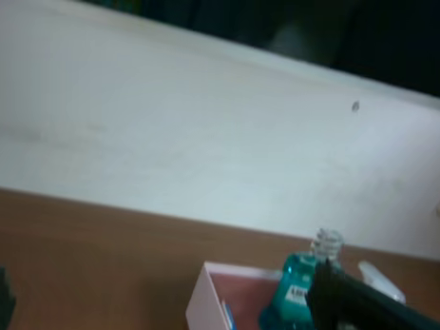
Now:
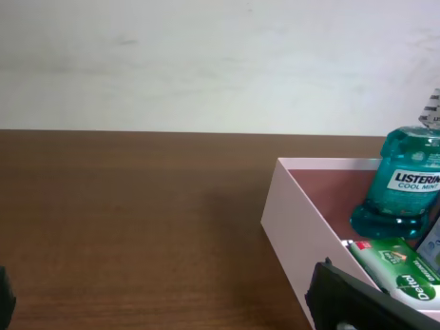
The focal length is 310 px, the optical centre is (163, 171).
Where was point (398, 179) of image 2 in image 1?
[293, 292]
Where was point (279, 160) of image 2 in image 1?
[205, 264]
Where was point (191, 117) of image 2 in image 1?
[142, 199]
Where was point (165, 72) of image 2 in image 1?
[126, 159]
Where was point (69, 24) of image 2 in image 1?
[48, 105]
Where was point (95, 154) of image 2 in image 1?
[48, 224]
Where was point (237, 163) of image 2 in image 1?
[175, 249]
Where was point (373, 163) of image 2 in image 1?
[277, 274]
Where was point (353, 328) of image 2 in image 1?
on the gripper
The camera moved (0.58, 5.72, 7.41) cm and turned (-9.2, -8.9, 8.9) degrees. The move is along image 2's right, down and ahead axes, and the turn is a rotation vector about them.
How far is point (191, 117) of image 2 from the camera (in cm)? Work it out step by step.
In image 1: (142, 199)
Lens distortion: small
With the camera's turn undone = (142, 199) rotated by (9.2, 8.9, -8.9) degrees = (191, 148)
Disparity in y = 148 - 117 = 31 px
Pixels from centre = 148 - 171 = -23 px
Depth = (focal length · move down - pixels from centre · move ahead) / disparity = (310 · 5.72 - (-23) · 7.41) / 31 = (1773.2 - (-170.43)) / 31 = 1943.63 / 31 = 62.7 cm
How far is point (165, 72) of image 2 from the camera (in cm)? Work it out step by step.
In image 1: (126, 159)
Lens distortion: small
With the camera's turn undone = (126, 159) rotated by (9.2, 8.9, -8.9) degrees = (169, 111)
Disparity in y = 111 - 72 = 39 px
Pixels from centre = 111 - 171 = -60 px
Depth = (focal length · move down - pixels from centre · move ahead) / disparity = (310 · 5.72 - (-60) · 7.41) / 39 = (1773.2 - (-444.6)) / 39 = 2217.8 / 39 = 56.9 cm
